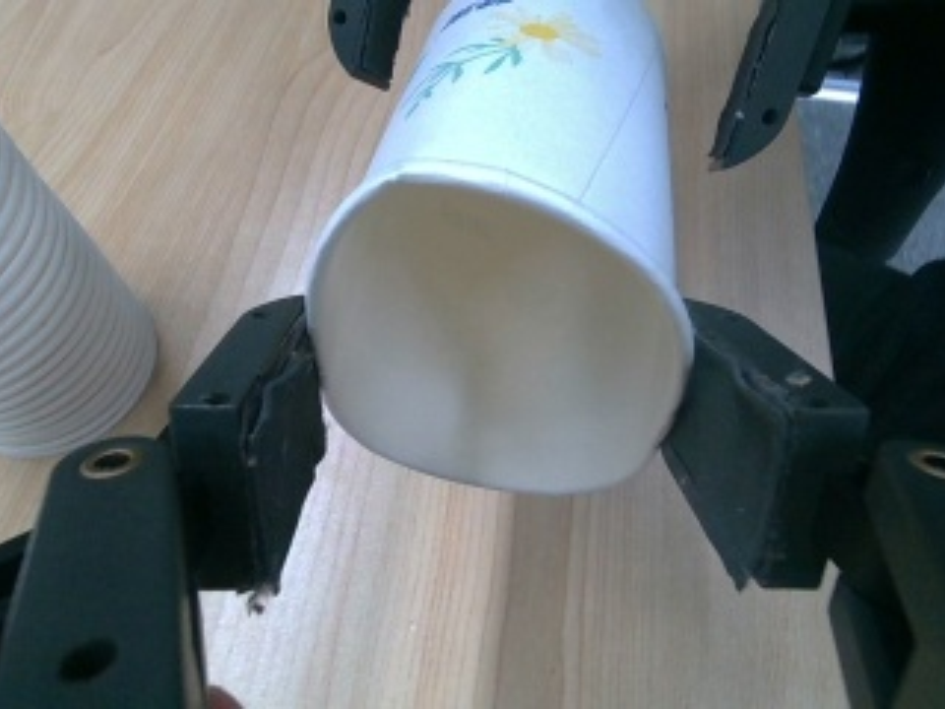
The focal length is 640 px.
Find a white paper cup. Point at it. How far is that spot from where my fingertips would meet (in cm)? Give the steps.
Where the fingertips would meet: at (506, 366), depth ≈ 11.2 cm
White paper cup: at (497, 317), depth ≈ 8.8 cm
Forward = object depth − fingertip depth = 8.8 − 11.2 = -2.4 cm
Right of the fingertips ≈ -0.3 cm
Down from the fingertips ≈ -0.7 cm
Total distance = √(forward² + right² + down²) = √((-2.4)² + (-0.3)² + (-0.7)²) = 2.5 cm
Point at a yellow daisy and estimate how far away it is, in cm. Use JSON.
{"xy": [565, 31], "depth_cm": 9.6}
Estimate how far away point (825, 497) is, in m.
0.075
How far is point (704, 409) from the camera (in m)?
0.089
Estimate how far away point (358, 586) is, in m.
0.196
